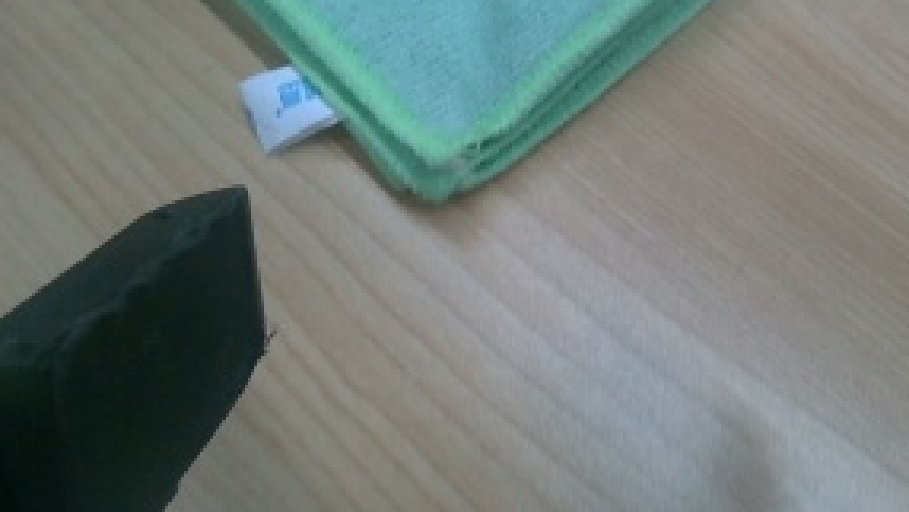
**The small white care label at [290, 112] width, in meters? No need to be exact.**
0.02 m.

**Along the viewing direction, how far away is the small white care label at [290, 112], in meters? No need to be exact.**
0.17 m.

